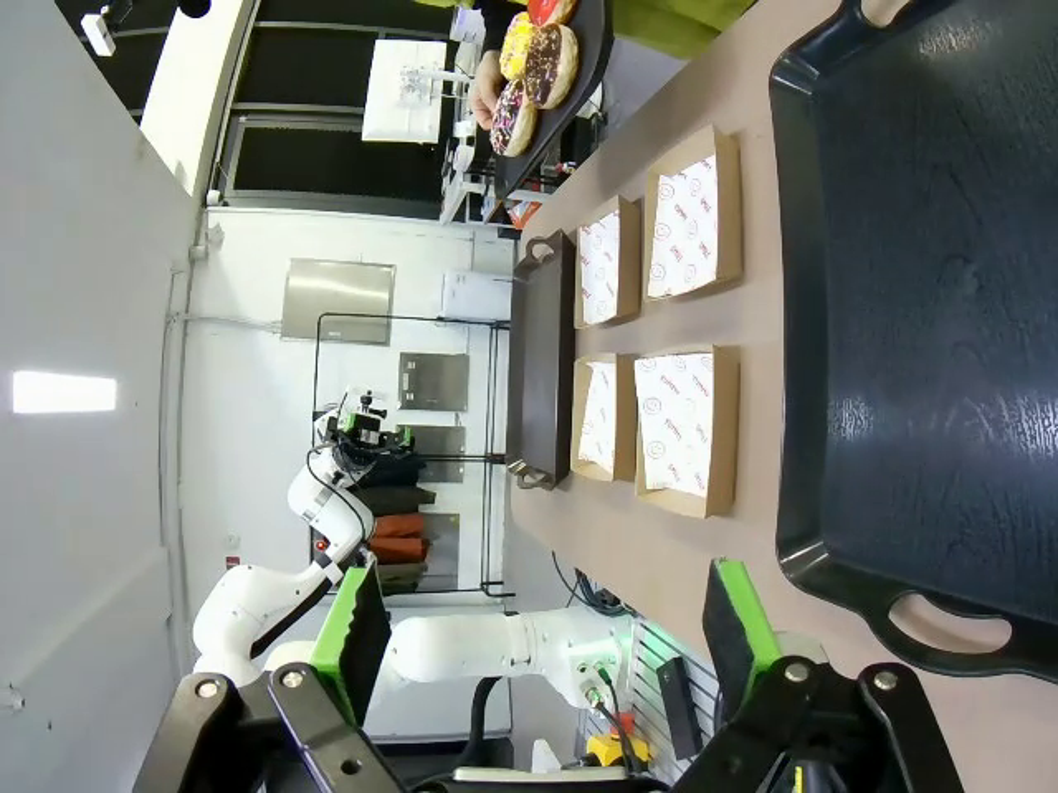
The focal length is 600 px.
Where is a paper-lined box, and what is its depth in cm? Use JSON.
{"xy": [688, 384], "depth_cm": 51.6}
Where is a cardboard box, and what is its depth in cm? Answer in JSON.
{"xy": [718, 499], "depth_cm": 48.1}
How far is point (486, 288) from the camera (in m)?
4.337
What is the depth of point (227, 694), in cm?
8.5
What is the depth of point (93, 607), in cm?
225.9
